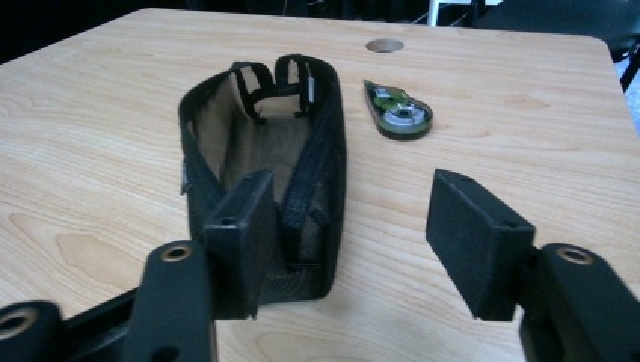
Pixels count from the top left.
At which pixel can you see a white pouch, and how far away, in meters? The camera can't see the white pouch from here.
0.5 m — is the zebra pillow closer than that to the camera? I don't see the zebra pillow anywhere in the frame.
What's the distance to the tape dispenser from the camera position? 0.293 m
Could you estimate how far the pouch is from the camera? 0.287 m
